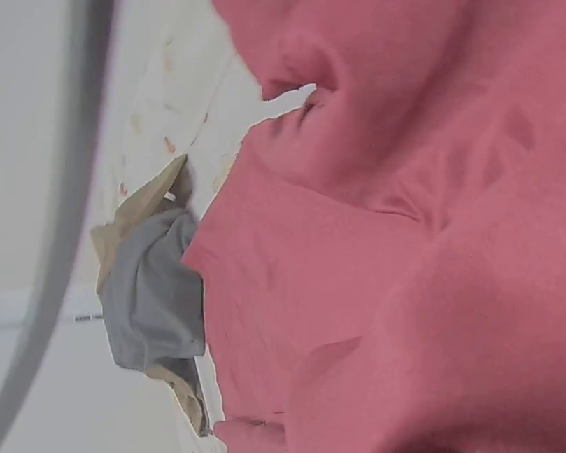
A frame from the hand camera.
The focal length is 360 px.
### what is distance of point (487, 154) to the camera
It's 11 cm away.

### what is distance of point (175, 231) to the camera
It's 60 cm away.

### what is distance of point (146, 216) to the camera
It's 64 cm away.

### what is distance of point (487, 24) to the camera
It's 10 cm away.

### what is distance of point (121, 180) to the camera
It's 118 cm away.

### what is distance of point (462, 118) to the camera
It's 12 cm away.

